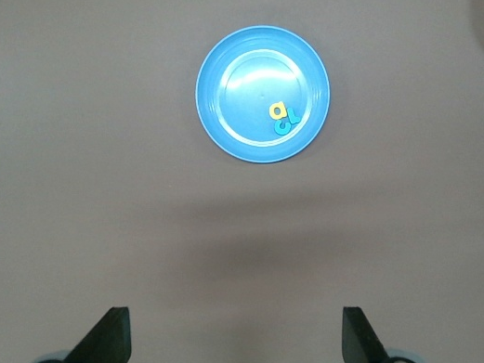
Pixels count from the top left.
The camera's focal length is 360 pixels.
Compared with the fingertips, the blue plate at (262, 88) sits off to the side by 1.3cm right.
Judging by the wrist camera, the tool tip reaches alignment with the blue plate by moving up.
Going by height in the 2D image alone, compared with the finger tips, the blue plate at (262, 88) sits higher.
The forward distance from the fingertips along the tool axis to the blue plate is 39.8cm.
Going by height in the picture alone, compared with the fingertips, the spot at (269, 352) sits lower.
